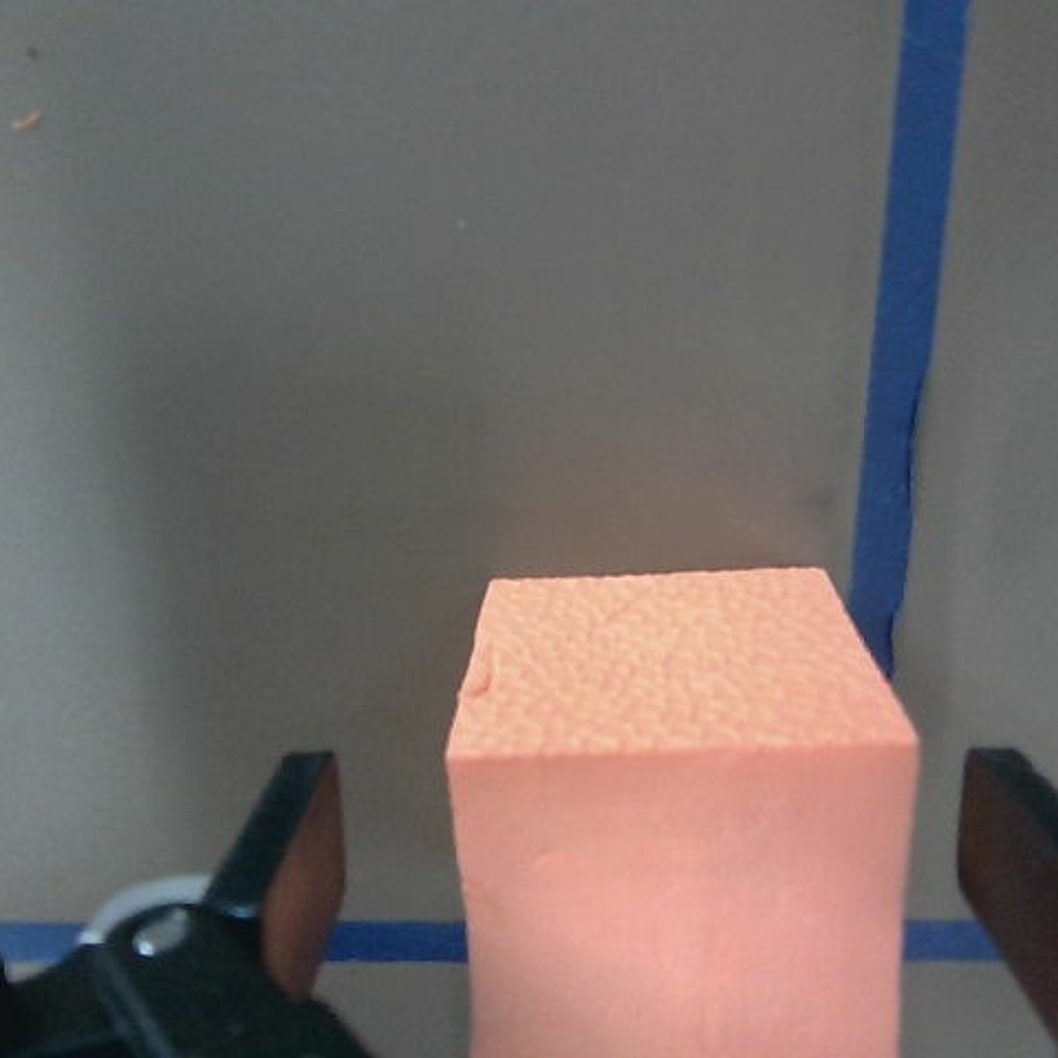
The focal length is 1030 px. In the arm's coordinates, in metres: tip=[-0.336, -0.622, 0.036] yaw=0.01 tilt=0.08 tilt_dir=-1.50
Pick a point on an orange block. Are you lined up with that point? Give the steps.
Orange block: at (684, 748)
Spot straight below the gripper: (648, 776)
Offset right in the picture ≈ 0.003 m
Offset up in the picture ≈ 0.018 m
Picture right, in the arm's axes = (cos(yaw), sin(yaw)) = (cos(0.01), sin(0.01)) = (1.000, 0.010)
Picture up, in the arm's axes = (-sin(yaw), cos(yaw)) = (-0.010, 1.000)
Move = offset right × picture right + offset up × picture up = 0.003 × (1.000, 0.010) + 0.018 × (-0.010, 1.000) = (0.003, 0.018) m
Goal = tip + move = (-0.336, -0.622) + (0.003, 0.018) = (-0.333, -0.604) m
Length of the move = √(0.003² + 0.018²) = 0.018 m
Lined up (within 0.02 m)? 0.018 < 0.02, so yes
